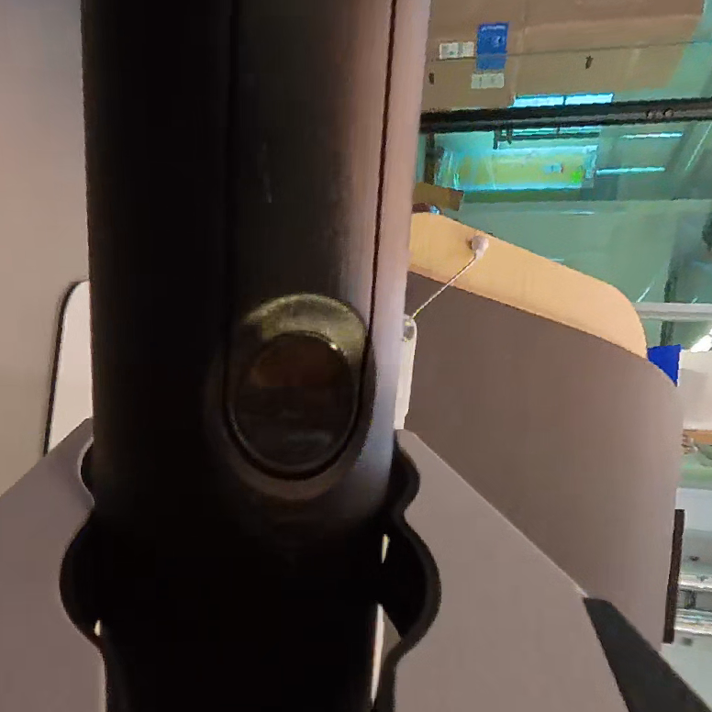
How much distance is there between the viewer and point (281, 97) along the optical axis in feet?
0.28

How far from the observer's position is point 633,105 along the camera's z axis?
6.298 feet

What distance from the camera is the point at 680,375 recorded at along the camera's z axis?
1.79 meters

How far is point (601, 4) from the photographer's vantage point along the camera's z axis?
3.81 m
